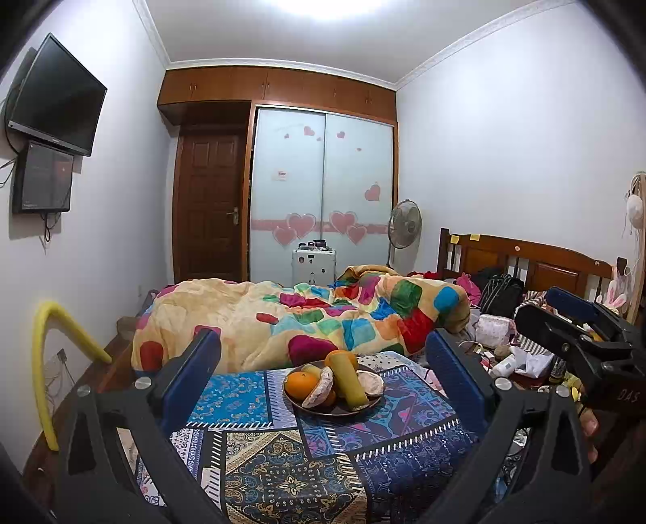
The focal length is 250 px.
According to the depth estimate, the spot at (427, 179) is 2.00 meters from the camera.
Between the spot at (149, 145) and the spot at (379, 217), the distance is 2.45 meters.
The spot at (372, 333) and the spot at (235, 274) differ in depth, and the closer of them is the spot at (372, 333).
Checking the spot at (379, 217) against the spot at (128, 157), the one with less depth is the spot at (128, 157).
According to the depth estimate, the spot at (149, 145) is 1.76 meters from the camera.
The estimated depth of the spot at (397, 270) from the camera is 2.43 meters.
